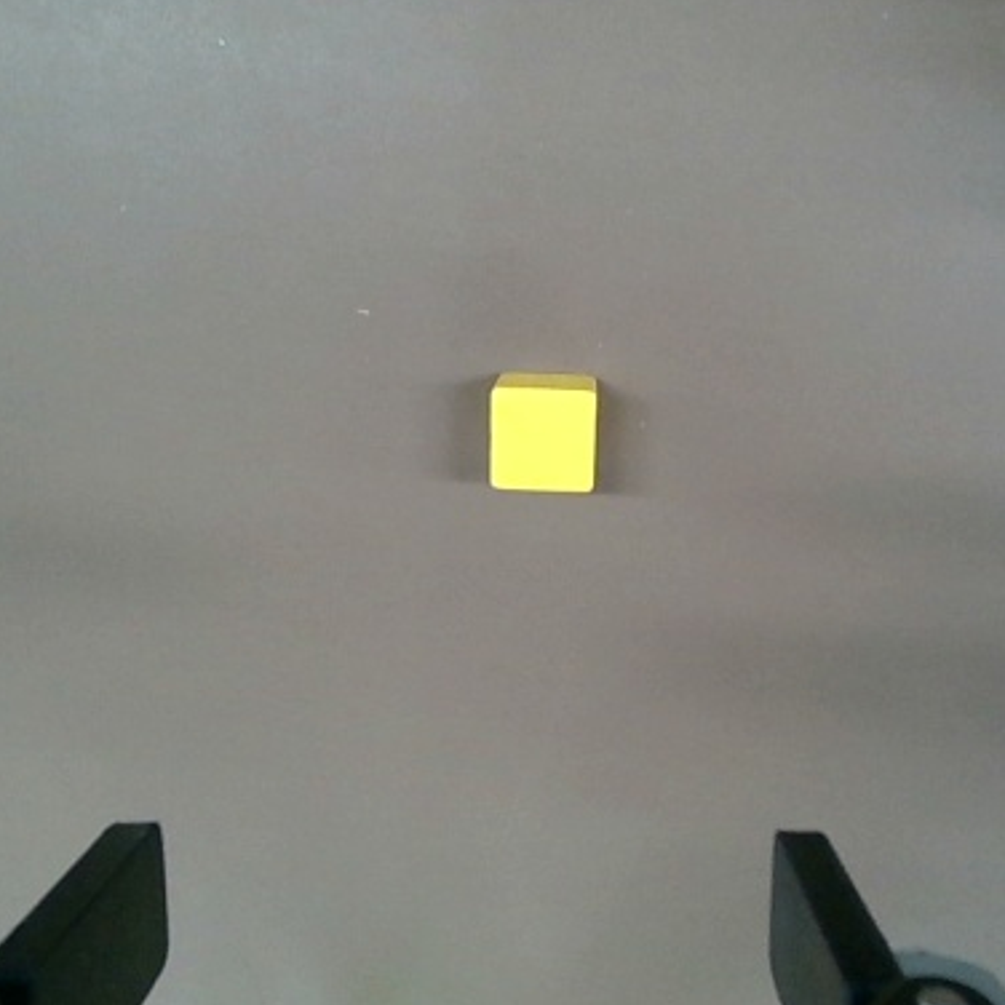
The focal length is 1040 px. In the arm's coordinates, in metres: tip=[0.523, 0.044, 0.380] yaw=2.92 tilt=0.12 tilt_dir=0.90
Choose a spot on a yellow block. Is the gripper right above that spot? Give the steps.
Yellow block: pixel (543, 410)
Where the gripper would land: (554, 445)
Offset right in the image ≈ -0.005 m
Offset up in the image ≈ 0.017 m
Image right, in the arm's axes = (cos(yaw), sin(yaw)) = (cos(2.92), sin(2.92)) = (-0.976, 0.220)
Image up, in the arm's axes = (-sin(yaw), cos(yaw)) = (-0.220, -0.976)
Move = offset right * image right + offset up * image up = -0.005 * (-0.976, 0.220) + 0.017 * (-0.220, -0.976) = (0.001, -0.018) m
Target = tip + move = (0.523, 0.044) + (0.001, -0.018) = (0.524, 0.026) m
Length of the move = sqrt(0.001^2 + (-0.018)^2) = 0.018 m
Lined up (within 0.02 m)? 0.018 < 0.02, so yes
